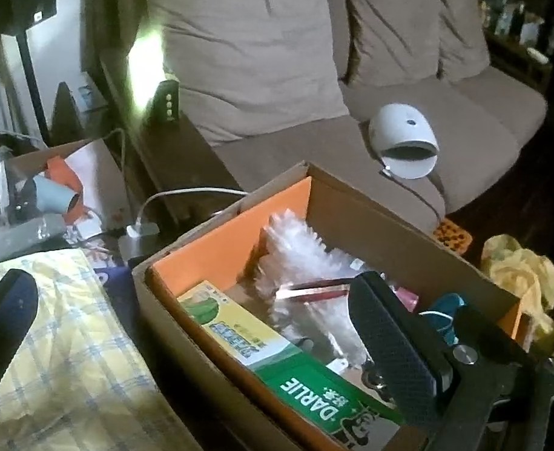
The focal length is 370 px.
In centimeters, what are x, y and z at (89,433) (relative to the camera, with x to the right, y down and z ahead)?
(-14.2, 18.4, 25.3)

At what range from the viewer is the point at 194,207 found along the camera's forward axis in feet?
1.562

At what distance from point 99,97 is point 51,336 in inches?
26.58

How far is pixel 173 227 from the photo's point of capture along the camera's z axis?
50.2cm

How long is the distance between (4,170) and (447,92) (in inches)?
56.52

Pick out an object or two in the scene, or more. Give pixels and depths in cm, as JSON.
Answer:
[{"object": "cluttered small box", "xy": [37, 189], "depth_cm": 58.5}]

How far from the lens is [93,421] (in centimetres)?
26.1

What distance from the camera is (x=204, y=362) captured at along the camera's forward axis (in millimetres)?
265

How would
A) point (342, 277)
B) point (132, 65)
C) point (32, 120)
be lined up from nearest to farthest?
point (342, 277), point (132, 65), point (32, 120)

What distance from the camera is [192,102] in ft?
2.467

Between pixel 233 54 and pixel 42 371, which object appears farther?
pixel 233 54

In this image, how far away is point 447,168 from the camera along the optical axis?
3.107 ft

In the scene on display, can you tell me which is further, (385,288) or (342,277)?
(342,277)

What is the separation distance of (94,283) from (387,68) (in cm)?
114.7

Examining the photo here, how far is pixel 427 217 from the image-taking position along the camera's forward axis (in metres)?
0.829

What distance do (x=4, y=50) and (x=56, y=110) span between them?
0.249 metres

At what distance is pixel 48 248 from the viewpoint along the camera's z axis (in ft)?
1.708

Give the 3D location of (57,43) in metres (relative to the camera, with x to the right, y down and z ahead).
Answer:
(-0.584, -0.489, 0.798)
